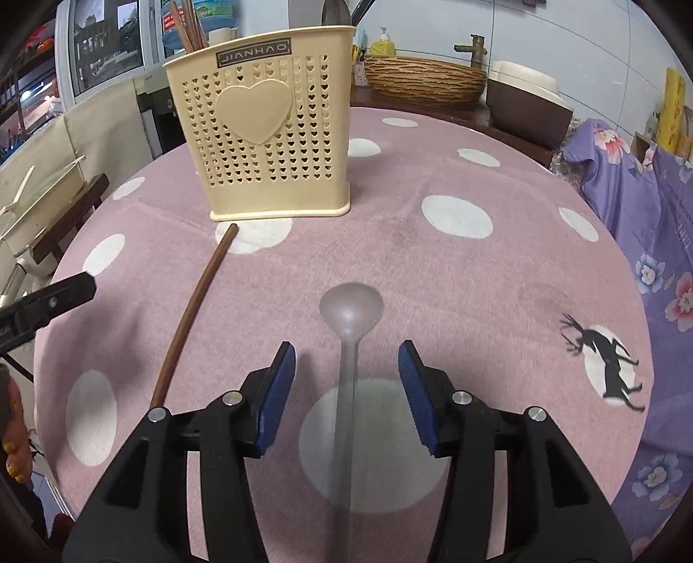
Of the pair the surface at 267,277 and the surface at 417,107, the one farther out is the surface at 417,107.
From the surface at 486,220 to the surface at 513,419 it is 7.9 inches.
Ranking the surface at 513,419 and the surface at 458,278 by depth, the farther comes out as the surface at 458,278.
The range from the camera to the surface at 176,374 is 4.9 inches.
